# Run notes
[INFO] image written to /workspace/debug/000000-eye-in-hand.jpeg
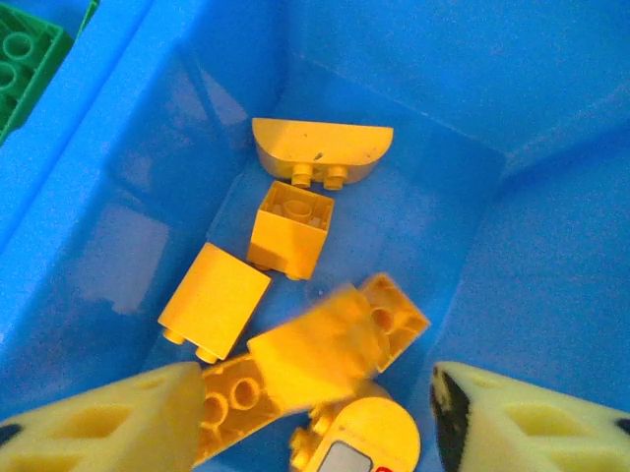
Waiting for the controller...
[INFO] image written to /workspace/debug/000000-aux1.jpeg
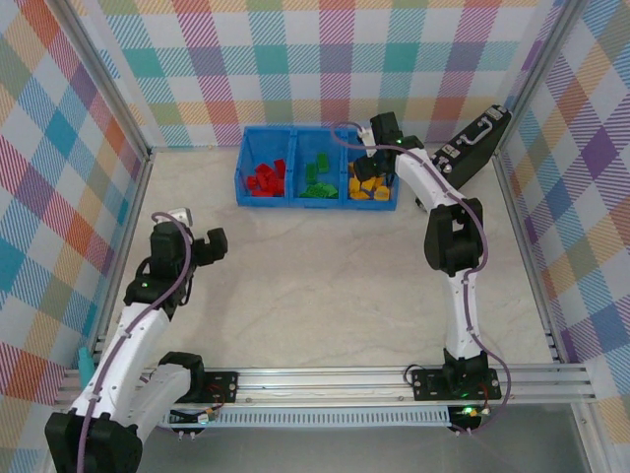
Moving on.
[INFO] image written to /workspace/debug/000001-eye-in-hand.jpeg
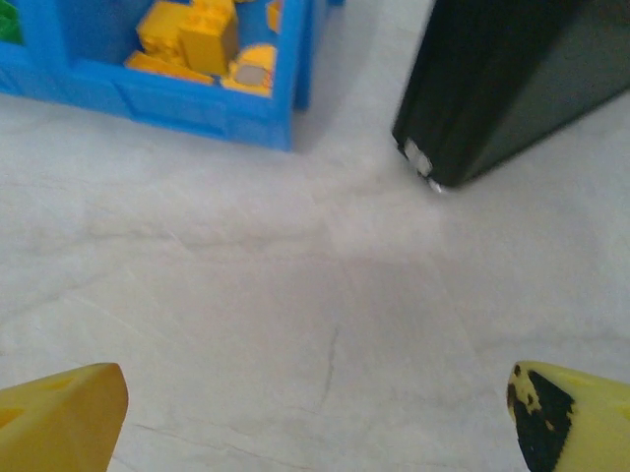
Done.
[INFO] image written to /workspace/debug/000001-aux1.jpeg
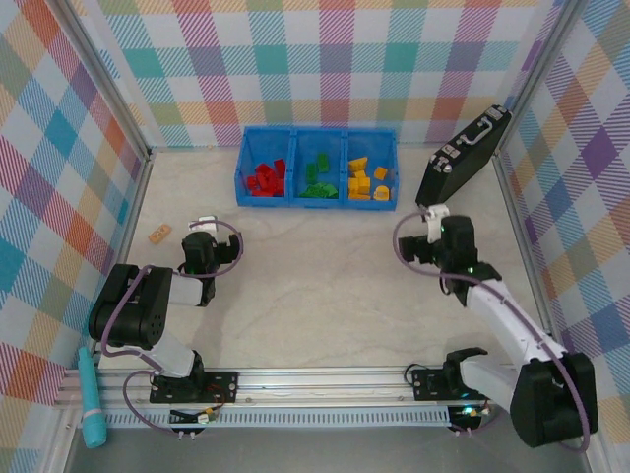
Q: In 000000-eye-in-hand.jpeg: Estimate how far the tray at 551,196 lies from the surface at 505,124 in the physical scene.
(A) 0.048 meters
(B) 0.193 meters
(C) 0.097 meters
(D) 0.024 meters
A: A
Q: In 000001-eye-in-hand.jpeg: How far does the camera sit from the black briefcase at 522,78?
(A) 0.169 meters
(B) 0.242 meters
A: A
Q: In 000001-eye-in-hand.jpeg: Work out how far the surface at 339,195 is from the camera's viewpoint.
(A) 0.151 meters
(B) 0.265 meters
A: B
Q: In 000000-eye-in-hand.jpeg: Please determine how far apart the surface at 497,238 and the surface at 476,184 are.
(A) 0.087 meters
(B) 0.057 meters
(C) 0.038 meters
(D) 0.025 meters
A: C
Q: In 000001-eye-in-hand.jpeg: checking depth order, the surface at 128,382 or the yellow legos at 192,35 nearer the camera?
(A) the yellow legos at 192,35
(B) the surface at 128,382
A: B
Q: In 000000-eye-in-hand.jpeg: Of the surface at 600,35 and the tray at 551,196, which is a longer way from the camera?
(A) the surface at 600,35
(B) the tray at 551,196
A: B
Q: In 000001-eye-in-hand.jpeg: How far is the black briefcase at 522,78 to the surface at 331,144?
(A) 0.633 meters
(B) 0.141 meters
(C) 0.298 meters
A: B
